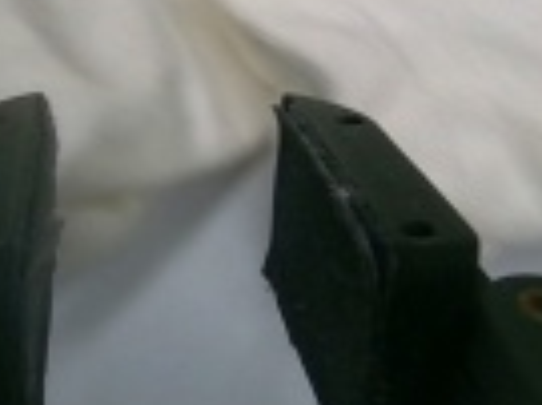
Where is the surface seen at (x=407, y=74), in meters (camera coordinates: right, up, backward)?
(0.021, 0.021, -0.145)

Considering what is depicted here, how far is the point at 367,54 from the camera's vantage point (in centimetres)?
14.0

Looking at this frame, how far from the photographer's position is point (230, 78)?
13.4 cm

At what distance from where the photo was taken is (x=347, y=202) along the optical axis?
0.08 meters

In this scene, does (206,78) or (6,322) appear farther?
(206,78)

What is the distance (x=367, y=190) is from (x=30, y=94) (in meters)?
0.04

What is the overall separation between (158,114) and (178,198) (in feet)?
0.12

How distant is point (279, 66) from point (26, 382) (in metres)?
0.07

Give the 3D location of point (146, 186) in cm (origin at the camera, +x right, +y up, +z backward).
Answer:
(-1.8, 0.2, -12.8)

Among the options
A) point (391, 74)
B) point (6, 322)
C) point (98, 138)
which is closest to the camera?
point (6, 322)

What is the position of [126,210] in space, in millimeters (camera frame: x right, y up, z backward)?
(-24, -1, -141)

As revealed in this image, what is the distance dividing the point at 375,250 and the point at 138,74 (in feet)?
0.16

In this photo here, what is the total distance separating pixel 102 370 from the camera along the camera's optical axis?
13.9cm

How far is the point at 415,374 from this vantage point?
0.259ft

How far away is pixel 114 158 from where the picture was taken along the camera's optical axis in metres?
0.11

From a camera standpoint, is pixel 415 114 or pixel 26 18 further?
pixel 415 114

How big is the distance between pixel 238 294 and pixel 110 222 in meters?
0.03

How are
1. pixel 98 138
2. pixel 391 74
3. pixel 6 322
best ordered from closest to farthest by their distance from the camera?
pixel 6 322 < pixel 98 138 < pixel 391 74

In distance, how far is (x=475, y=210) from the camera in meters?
0.15

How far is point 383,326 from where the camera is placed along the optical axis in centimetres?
7.7

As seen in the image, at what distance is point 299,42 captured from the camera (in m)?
0.13

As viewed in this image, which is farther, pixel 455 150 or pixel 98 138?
pixel 455 150

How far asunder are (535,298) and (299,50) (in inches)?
2.53
